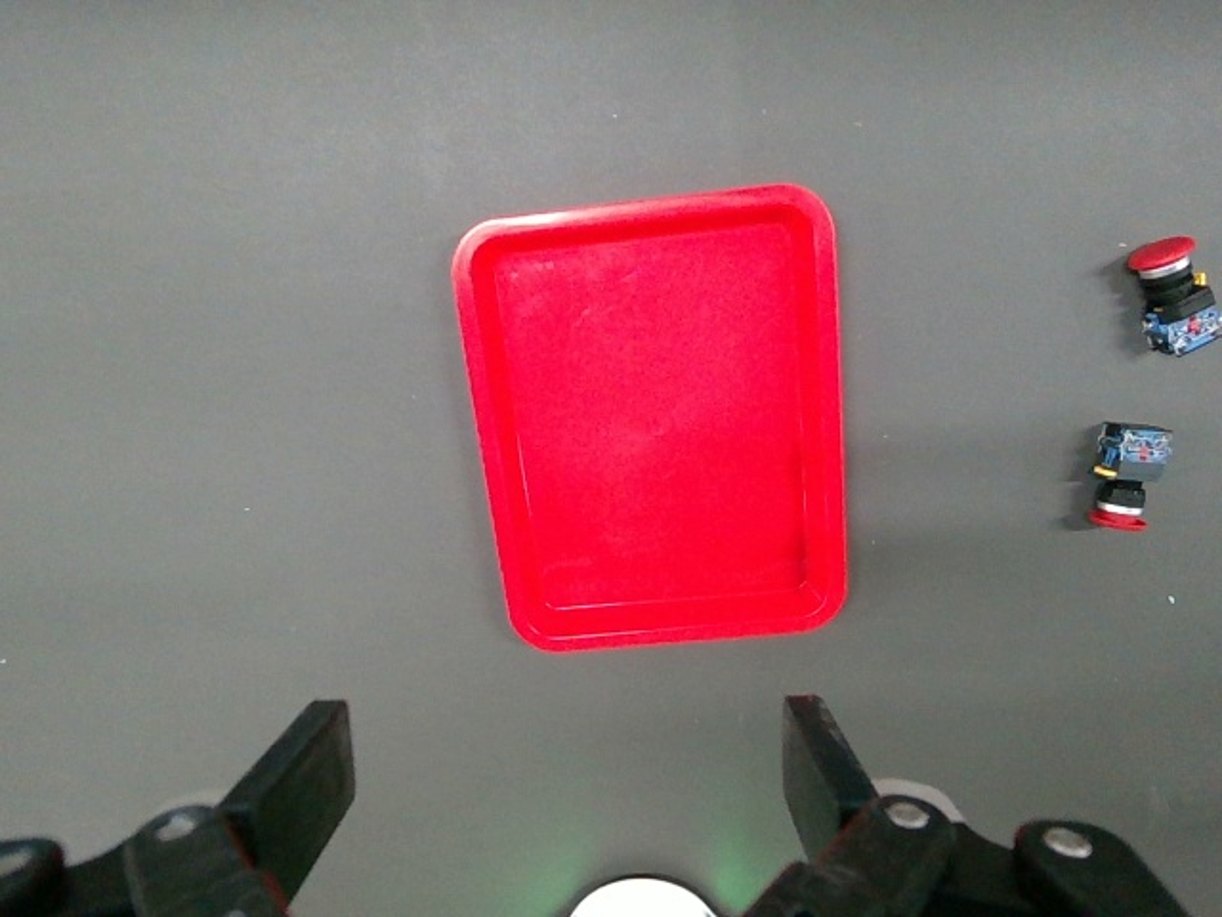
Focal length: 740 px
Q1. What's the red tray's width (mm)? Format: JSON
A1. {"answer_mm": 266}

